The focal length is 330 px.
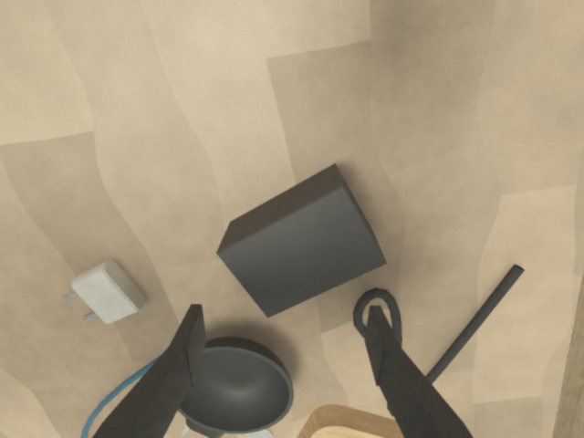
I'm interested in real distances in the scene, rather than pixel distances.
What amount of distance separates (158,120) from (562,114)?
0.668ft

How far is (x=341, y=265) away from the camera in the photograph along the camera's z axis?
0.161m

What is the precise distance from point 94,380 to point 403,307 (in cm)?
23.7

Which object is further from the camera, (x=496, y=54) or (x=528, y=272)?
(x=528, y=272)

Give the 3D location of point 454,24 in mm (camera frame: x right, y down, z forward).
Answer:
(74, -88, 149)

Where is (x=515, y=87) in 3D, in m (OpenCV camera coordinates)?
(0.108, -0.064, 0.160)

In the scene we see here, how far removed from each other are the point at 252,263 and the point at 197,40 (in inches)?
4.26

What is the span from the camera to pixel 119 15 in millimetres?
151

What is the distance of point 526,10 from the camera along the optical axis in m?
0.147

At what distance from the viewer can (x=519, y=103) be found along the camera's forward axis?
16.3 cm

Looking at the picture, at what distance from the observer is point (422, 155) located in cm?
17.5

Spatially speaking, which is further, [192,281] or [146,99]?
[192,281]

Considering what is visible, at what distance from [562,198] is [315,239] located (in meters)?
0.143

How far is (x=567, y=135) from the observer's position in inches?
6.65

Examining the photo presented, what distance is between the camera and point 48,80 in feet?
0.536

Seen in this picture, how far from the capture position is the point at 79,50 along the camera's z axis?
0.157 m

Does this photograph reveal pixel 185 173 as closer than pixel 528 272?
Yes
